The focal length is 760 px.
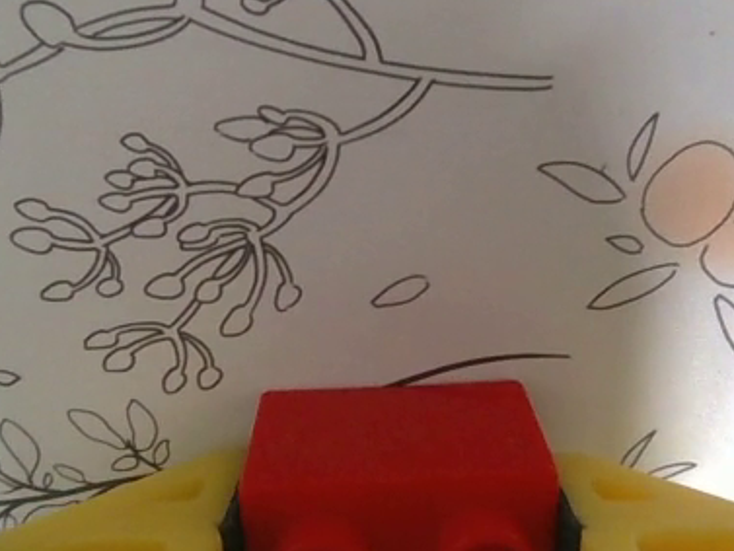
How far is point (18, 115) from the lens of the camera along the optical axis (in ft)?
0.27

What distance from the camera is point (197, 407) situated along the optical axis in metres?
0.09

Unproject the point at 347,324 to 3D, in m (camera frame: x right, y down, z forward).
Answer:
(-0.002, 0.006, 0.090)

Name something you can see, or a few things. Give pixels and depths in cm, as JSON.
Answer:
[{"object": "red lego", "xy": [400, 491], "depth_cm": 7.7}, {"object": "floral bench", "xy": [343, 36], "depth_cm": 7.9}]

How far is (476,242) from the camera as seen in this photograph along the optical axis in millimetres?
87

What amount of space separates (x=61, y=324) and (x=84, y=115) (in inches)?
0.97

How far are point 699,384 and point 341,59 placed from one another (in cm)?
5.9

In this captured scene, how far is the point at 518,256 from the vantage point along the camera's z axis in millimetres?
88

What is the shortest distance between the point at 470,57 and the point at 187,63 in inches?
1.19

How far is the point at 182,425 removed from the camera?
0.310 ft

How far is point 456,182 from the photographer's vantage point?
0.09 meters

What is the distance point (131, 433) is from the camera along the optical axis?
9.5 centimetres

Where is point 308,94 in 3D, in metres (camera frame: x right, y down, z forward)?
(-0.006, -0.020, 0.081)

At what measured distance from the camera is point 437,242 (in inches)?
3.42

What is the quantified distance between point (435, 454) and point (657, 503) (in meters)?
0.02
